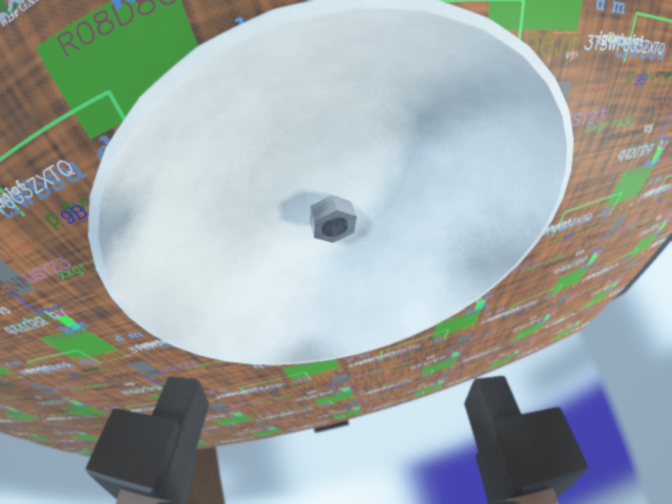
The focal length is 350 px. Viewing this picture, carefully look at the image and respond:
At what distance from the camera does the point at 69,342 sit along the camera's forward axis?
20.6cm

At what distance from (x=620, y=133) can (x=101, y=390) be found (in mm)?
502

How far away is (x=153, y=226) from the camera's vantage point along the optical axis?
11.6cm

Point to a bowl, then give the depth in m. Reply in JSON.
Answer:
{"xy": [311, 130], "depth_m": 0.126}

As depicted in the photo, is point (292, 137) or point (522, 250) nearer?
point (292, 137)

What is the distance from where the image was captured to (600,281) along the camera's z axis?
404 millimetres

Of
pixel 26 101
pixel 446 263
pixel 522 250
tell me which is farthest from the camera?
pixel 446 263

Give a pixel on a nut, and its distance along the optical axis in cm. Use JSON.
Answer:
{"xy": [335, 226], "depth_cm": 16.6}

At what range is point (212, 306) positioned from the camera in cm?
16.0

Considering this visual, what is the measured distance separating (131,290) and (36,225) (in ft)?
0.241

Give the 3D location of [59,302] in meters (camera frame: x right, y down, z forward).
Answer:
(-0.173, 0.032, 0.169)

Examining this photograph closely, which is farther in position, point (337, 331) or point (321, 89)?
point (337, 331)

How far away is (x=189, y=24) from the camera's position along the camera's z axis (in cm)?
8.6

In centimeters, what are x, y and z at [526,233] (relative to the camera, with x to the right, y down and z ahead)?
(8.9, -0.9, 14.7)

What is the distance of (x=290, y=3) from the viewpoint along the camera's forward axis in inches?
3.50

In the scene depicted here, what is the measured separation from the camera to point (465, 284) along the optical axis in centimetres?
18.0

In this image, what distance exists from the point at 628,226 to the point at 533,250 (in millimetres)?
157

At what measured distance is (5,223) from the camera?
11.4cm
